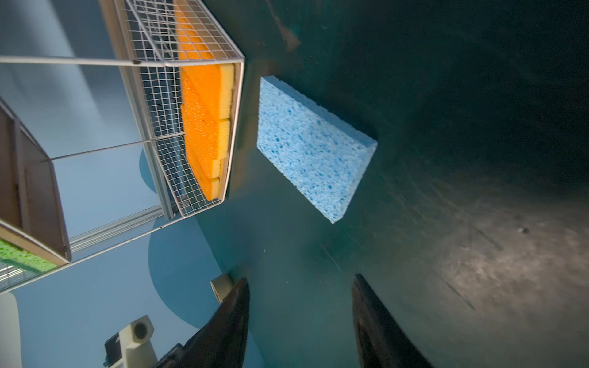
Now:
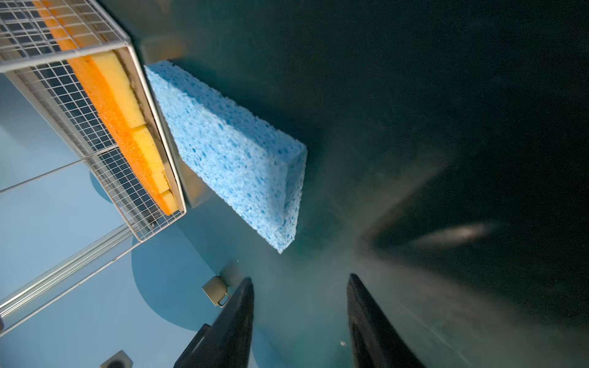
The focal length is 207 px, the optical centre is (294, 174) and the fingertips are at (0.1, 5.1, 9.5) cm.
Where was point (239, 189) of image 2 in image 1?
[312, 170]
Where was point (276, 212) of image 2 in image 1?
[344, 186]
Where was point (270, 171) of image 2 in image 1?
[351, 154]
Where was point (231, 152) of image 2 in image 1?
[319, 140]
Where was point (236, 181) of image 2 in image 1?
[312, 163]
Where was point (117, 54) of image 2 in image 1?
[234, 66]
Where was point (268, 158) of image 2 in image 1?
[354, 144]
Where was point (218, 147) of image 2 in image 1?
[307, 137]
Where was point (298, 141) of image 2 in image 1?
[371, 138]
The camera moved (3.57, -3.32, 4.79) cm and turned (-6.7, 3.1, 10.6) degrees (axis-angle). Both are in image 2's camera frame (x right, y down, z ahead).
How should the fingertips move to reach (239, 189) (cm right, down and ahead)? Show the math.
Match in image 1: (312, 170)
Lens distortion: small
Without the rotation = (312, 170) rotated by (6.7, -3.1, -10.6) degrees = (298, 144)
Disparity in x = 298 - 239 = 59 px
Pixels from centre = 298 - 294 = 4 px
Depth = (focal length × move right - pixels from centre × move ahead) / disparity = (207 × 3.57 - 4 × 4.79) / 59 = (738.99 - 19.16) / 59 = 719.83 / 59 = 12.2 cm
Right of the camera = (x - centre x) × depth / focal length = (239 - 294) × 12.2 / 207 = -3.2 cm
Down from the camera = (y - centre y) × depth / focal length = (189 - 174) × 12.2 / 207 = 0.9 cm
From the fingertips = (right, down, depth) - fingertips = (-3.2, 0.9, 12.2) - (0.1, 5.1, 9.5) = (-3.3, -4.2, 2.7) cm
Is that point where the fingertips would close? no
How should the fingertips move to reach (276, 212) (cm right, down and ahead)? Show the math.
Match in image 1: (344, 186)
Lens distortion: small
Without the rotation = (344, 186) rotated by (6.7, -3.1, -10.6) degrees = (332, 154)
Disparity in y = 154 - 212 = -58 px
Pixels from centre = 154 - 174 = -20 px
Depth = (focal length × move down - pixels from centre × move ahead) / disparity = (207 × (-3.32) - (-20) × 4.79) / (-58) = (-687.24 - (-95.8)) / (-58) = -591.44 / (-58) = 10.2 cm
Right of the camera ≈ -0.9 cm
Down from the camera ≈ 1.7 cm
From the fingertips = (right, down, depth) - fingertips = (-0.9, 1.7, 10.2) - (0.1, 5.1, 9.5) = (-1.0, -3.4, 0.7) cm
Is that point where the fingertips would close? no
